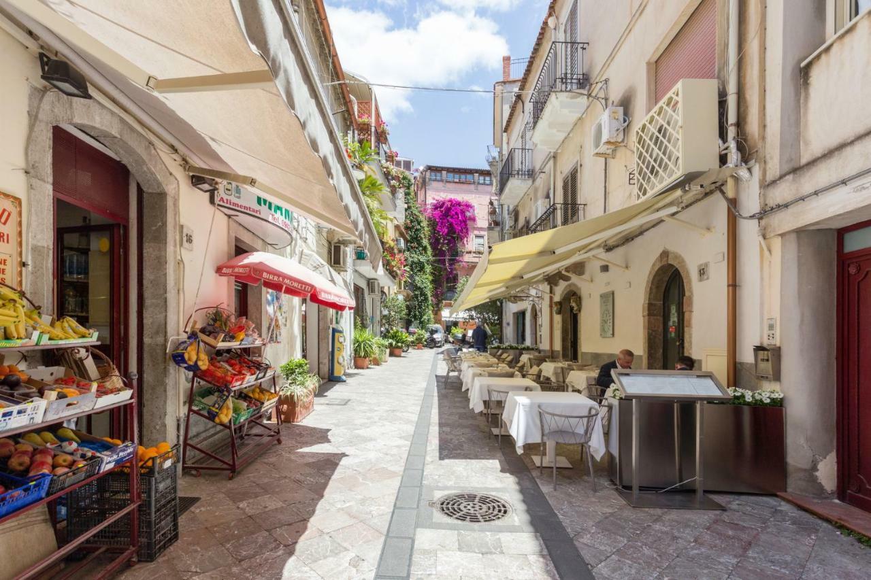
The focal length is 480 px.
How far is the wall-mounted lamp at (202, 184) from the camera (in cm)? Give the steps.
Edge pixels: (190, 181), (217, 187)
Actual size ~ 31.7 cm
Apparent size = sqrt((217 - 190)**2 + (187 - 181)**2) = 28 px
Depth = focal length * actual size / apparent size = 480 * 31.7 / 28 = 543.4 cm
